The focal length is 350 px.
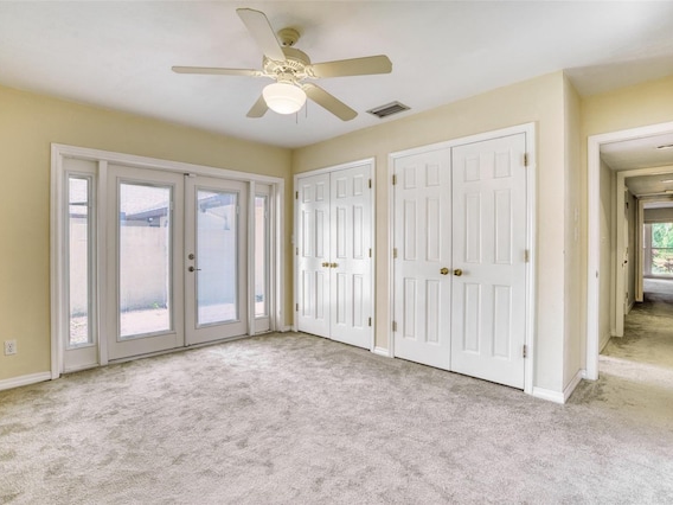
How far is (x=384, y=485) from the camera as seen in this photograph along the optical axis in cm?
176

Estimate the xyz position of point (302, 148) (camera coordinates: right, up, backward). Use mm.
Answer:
(-467, 1410, -4811)

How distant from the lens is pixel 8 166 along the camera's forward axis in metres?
2.86

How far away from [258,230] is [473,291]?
2.81 metres

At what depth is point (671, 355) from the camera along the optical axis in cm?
393

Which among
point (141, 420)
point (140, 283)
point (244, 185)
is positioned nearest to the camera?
point (141, 420)

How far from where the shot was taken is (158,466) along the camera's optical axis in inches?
73.6

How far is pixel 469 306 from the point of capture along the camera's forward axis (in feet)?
10.6

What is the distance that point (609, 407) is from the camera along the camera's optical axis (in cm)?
267

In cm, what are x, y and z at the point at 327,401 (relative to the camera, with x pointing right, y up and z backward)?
(-7, -113, -270)

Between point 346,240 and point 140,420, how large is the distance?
8.99 ft

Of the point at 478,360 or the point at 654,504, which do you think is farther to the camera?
the point at 478,360

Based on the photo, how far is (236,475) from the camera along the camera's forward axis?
1811 millimetres

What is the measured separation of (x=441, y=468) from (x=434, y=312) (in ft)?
5.66

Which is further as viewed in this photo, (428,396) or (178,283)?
(178,283)

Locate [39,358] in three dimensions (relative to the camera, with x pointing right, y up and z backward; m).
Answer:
(-2.61, -0.93, -3.02)

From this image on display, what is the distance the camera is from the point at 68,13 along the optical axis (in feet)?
6.44

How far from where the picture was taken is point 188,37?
2.21m

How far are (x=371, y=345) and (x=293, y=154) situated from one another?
2.79 m

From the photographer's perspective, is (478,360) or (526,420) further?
(478,360)

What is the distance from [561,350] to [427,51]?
2398 millimetres

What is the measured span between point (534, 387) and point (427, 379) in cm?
83

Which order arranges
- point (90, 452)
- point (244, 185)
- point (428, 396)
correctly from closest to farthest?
point (90, 452)
point (428, 396)
point (244, 185)
